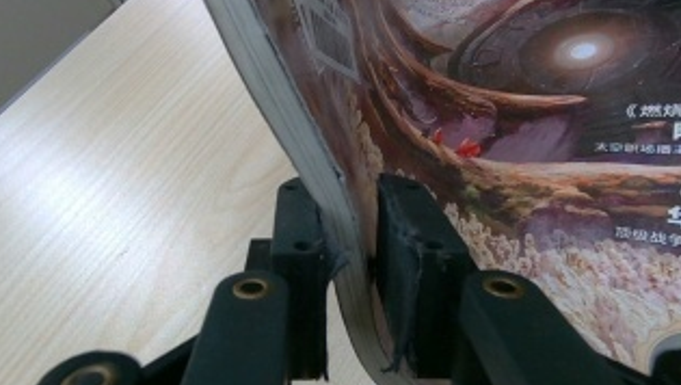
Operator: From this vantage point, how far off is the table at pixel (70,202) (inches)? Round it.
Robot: That's 11 inches.
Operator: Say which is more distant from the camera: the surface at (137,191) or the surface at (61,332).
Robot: Probably the surface at (137,191).
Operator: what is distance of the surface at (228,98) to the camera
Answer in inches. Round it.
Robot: 11 inches or so.
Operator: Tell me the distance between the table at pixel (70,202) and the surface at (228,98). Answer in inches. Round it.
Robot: Approximately 5 inches.
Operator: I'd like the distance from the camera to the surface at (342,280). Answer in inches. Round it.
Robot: Estimated at 4 inches.
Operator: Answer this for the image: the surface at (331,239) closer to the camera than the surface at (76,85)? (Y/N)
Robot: Y
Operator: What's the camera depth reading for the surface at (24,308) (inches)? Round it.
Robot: Estimated at 9 inches.
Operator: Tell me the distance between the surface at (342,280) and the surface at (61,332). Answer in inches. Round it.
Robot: 7 inches
